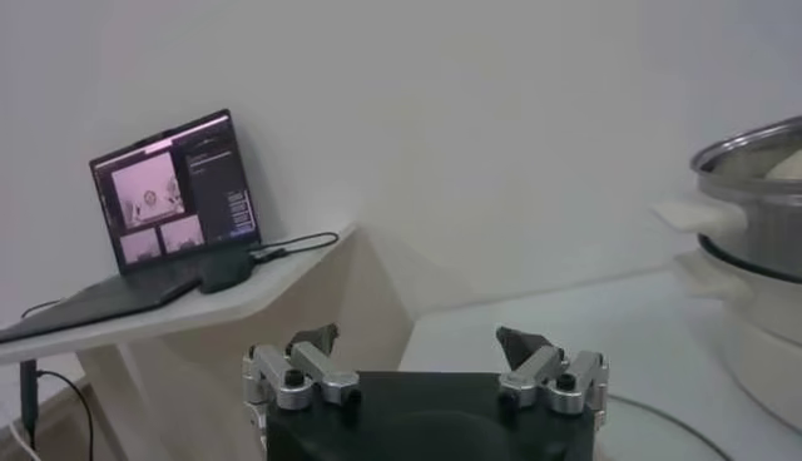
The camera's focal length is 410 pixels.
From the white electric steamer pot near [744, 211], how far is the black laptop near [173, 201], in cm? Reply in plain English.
I get 84.7cm.
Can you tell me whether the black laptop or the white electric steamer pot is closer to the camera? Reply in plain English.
The white electric steamer pot, by the look of it.
